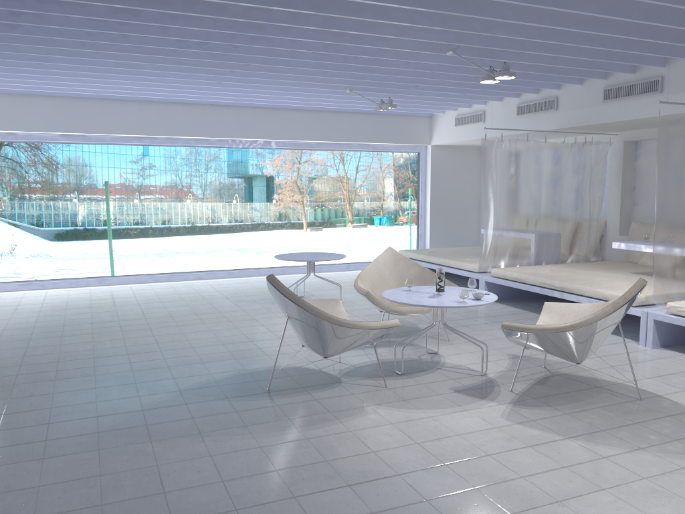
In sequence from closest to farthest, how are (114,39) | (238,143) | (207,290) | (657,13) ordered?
(657,13)
(114,39)
(207,290)
(238,143)

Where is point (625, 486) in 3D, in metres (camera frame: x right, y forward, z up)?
(1.24, 2.59, -1.00)

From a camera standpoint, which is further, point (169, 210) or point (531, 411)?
point (169, 210)

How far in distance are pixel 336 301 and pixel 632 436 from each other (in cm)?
215

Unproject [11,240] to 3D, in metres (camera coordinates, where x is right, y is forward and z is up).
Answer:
(-5.00, 8.95, 0.25)

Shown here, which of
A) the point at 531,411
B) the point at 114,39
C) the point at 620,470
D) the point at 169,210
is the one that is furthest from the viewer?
the point at 169,210

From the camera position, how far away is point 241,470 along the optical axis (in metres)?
2.75

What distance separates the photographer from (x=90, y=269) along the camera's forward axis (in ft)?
30.9

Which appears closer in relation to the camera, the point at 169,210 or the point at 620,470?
the point at 620,470

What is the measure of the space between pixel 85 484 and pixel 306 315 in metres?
1.52

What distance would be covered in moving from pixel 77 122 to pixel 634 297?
267 inches

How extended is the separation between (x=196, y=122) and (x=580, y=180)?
16.7 feet

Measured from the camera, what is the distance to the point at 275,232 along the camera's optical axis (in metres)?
10.6

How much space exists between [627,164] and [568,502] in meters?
6.05

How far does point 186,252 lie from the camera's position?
10.0 m

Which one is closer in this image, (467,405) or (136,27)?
(467,405)

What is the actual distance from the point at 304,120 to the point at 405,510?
7.06 m

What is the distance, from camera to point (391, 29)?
454cm

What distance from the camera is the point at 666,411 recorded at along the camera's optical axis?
347 centimetres

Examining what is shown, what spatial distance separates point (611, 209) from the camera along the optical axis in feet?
25.0

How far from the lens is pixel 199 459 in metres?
2.86

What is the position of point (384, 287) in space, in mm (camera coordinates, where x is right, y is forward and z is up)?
(379, 5371, -276)

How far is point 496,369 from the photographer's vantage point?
429 cm
